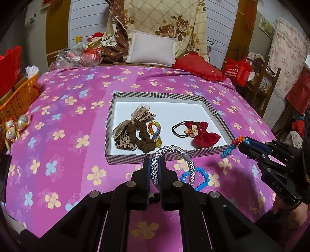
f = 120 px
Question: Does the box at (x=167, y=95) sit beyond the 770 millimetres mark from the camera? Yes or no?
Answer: no

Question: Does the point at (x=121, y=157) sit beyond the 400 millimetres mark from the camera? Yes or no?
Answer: no

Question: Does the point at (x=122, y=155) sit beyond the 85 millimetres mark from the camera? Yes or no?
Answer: yes

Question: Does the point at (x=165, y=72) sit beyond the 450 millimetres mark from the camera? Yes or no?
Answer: yes

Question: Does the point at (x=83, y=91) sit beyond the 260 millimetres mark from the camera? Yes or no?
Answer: yes

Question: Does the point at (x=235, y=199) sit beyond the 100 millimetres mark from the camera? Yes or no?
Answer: yes

